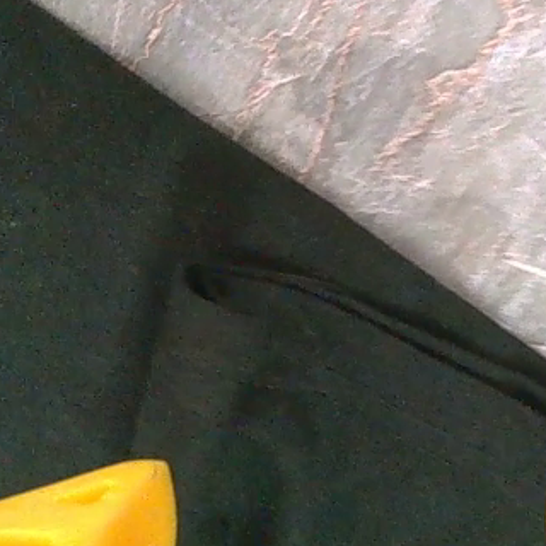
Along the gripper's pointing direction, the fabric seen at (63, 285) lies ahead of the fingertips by 6.2 centimeters.
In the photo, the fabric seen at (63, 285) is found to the left of the gripper.
